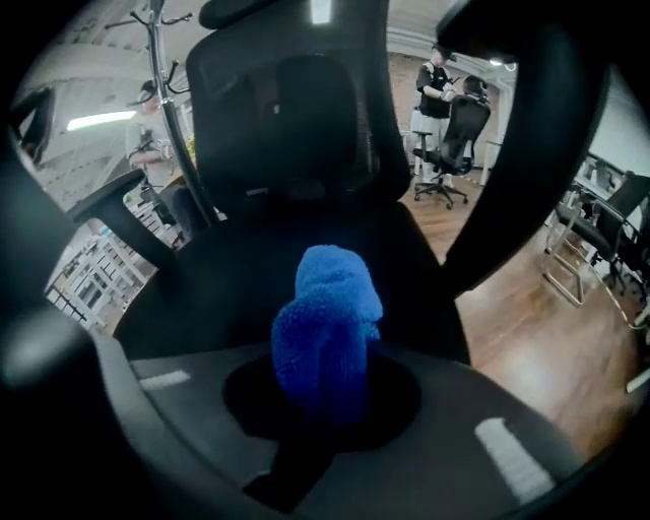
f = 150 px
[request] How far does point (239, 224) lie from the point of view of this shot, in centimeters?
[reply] 32.5 cm from the camera.
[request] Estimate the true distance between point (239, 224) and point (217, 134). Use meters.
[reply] Best guess: 0.201 m.
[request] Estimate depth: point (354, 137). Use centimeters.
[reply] Looks like 21.7 cm.
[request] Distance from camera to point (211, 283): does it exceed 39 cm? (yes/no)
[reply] No
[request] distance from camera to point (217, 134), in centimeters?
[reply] 21.7 cm or so.
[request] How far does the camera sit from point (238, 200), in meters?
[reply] It's roughly 0.340 m from the lens.
